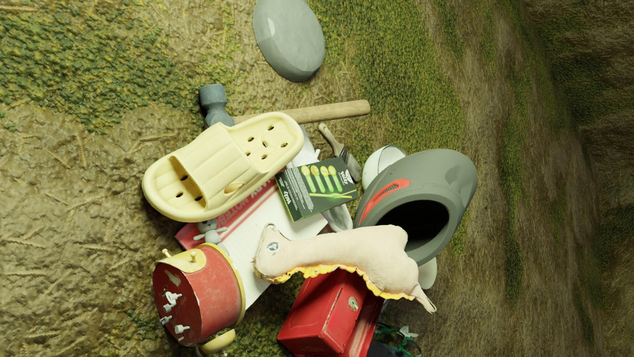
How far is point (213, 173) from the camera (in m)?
0.60
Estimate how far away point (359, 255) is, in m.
0.65
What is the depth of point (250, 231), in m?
0.69
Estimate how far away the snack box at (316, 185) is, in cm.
76.0
